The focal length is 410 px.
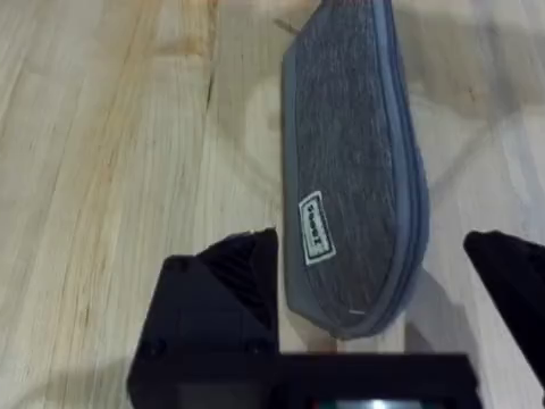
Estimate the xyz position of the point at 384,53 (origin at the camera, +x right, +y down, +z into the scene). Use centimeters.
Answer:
(5.9, -7.9, 21.7)

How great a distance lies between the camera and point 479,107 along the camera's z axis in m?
0.330

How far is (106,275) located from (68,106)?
0.425ft

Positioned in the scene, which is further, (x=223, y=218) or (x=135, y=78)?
(x=135, y=78)

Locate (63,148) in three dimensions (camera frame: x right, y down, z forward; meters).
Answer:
(-0.141, -0.038, 0.282)

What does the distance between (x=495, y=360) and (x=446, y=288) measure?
5.0 centimetres

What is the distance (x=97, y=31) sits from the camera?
327 millimetres

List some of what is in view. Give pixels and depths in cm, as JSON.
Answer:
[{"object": "small white label", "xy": [315, 227], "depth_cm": 22.3}]

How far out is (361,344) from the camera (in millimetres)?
245

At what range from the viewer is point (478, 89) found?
1.110 ft

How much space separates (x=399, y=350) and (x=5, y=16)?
1.230 ft

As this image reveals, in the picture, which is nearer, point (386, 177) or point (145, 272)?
point (386, 177)

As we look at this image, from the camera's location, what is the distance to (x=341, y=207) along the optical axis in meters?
0.208

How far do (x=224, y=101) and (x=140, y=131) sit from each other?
6.4 cm

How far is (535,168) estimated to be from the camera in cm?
31.0

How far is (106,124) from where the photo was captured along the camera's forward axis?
11.53 inches

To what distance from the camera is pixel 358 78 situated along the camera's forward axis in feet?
0.728

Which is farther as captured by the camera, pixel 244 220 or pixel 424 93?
pixel 424 93
